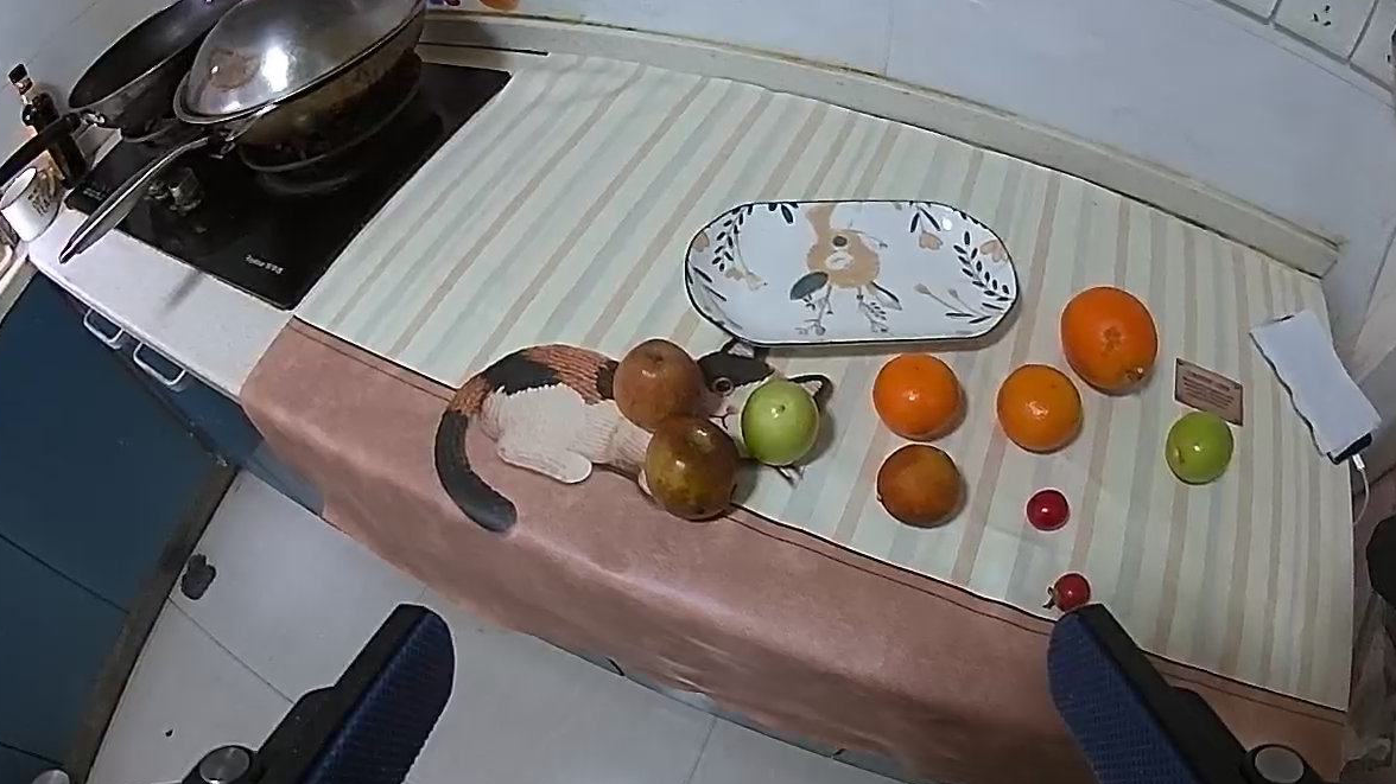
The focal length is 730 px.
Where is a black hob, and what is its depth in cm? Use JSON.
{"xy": [264, 231], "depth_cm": 66.5}
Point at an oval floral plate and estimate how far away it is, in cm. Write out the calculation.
Position in the image: (785, 274)
Edges: (685, 275), (1014, 270)
Apparent size = sqrt((1014 - 685)^2 + (275 - 270)^2) = 329 px
Real size ≈ 28.0 cm
Depth = focal length * real size / apparent size = 730 * 28.0 / 329 = 62.1 cm
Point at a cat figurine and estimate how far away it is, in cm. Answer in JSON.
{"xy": [547, 402], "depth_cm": 54.9}
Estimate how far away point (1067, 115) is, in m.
0.659
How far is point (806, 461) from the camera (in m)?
0.521
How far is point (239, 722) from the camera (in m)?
1.069
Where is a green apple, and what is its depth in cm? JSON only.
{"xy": [1200, 445], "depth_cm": 47.8}
